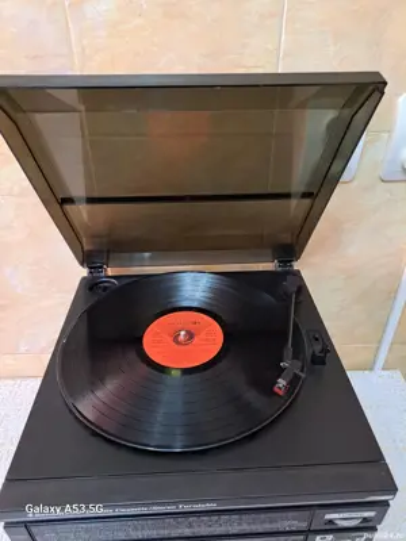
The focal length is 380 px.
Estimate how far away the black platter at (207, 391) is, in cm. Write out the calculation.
Edge pixels: (59, 379), (301, 380)
Physical size: about 31.2 cm
Apparent size = sqrt((301 - 59)^2 + (380 - 379)^2) = 242 px
Distance from the camera = focal length * physical size / apparent size = 380 * 31.2 / 242 = 49.0 cm
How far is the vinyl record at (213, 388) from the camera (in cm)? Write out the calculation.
Edge pixels: (57, 373), (304, 373)
Physical size: about 31.8 cm
Apparent size = 304 - 57 = 247 px
Distance from the camera = focal length * physical size / apparent size = 380 * 31.8 / 247 = 48.9 cm
